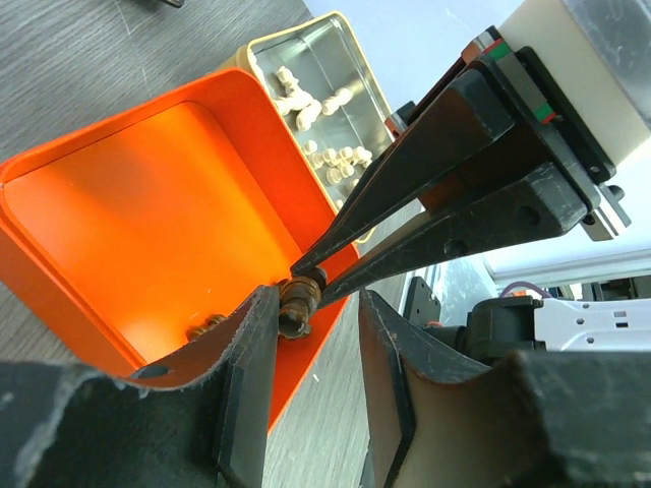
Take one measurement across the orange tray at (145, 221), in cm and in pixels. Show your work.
True span ≈ 19.3 cm
Edge pixels: (18, 295), (294, 142)
Span in the image = √((294 − 18)² + (295 − 142)²) = 316 px
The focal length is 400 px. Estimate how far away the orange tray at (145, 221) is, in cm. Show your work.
Depth = focal length × true span / span in the image = 400 × 19.3 / 316 = 24.4 cm
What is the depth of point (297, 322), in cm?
15.0
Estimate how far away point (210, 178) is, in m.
0.299
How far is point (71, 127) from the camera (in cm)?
23.1
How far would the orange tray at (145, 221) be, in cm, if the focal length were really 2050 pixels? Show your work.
Depth = focal length × true span / span in the image = 2050 × 19.3 / 316 = 125.2 cm
